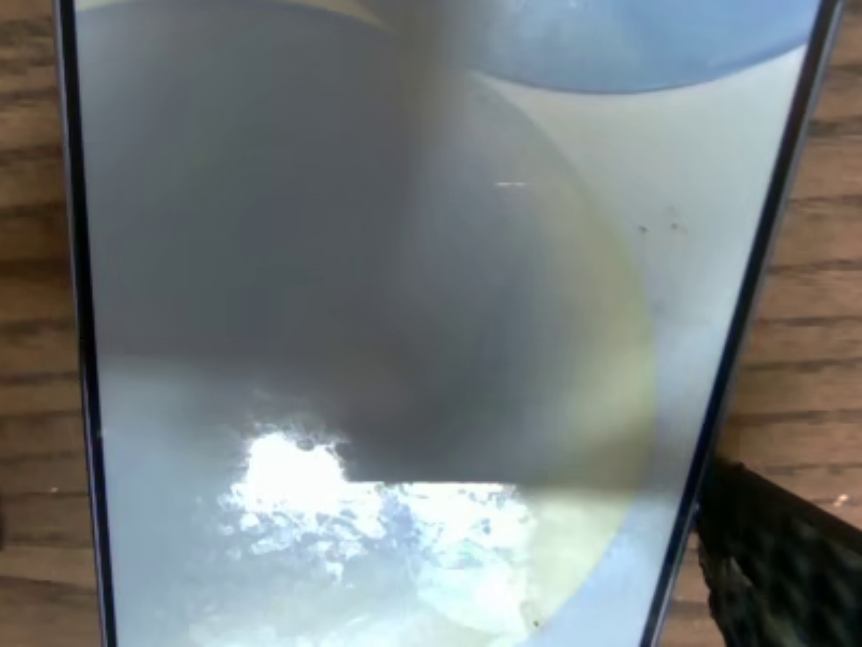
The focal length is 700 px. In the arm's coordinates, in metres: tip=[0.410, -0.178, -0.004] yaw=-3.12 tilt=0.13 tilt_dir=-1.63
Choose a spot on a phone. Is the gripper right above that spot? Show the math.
Phone: pixel (439, 87)
Where the gripper would land: (321, 508)
Offset right in the image ≈ 0.011 m
Offset up in the image ≈ 0.057 m
Image right, in the arm's axes = (cos(yaw), sin(yaw)) = (cos(-3.12), sin(-3.12)) = (-1.000, -0.022)
Image up, in the arm's axes = (-sin(yaw), cos(yaw)) = (0.022, -1.000)
Move = offset right × image right + offset up × image up = 0.011 × (-1.000, -0.022) + 0.057 × (0.022, -1.000) = (-0.010, -0.057) m
New position = tip + move = (0.410, -0.178) + (-0.010, -0.057) = (0.400, -0.235) m
Length of the move = √((-0.010)² + (-0.057)²) = 0.058 m
Lined up (within 0.02 m)? 0.058 ≥ 0.02, so no
